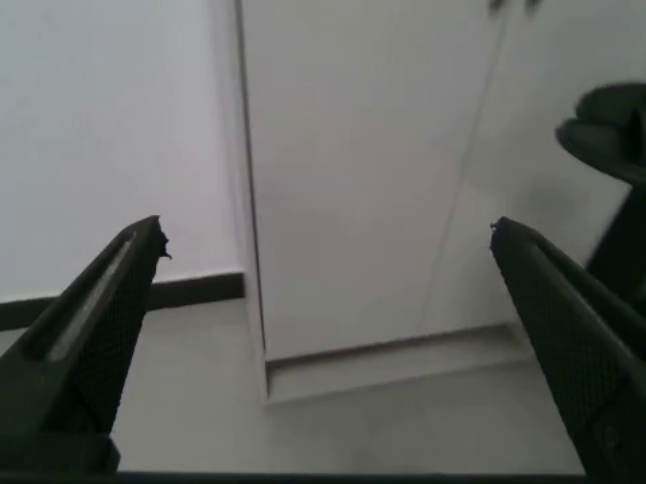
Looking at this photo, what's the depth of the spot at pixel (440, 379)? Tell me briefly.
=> 25.7 in.
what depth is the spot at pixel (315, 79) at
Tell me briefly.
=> 12.4 in.
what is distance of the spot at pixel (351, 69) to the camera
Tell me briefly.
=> It's roughly 12.5 in from the lens.
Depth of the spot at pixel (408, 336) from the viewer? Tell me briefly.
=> Maybe 22.9 in.
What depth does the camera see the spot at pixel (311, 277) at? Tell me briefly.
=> 17.7 in.
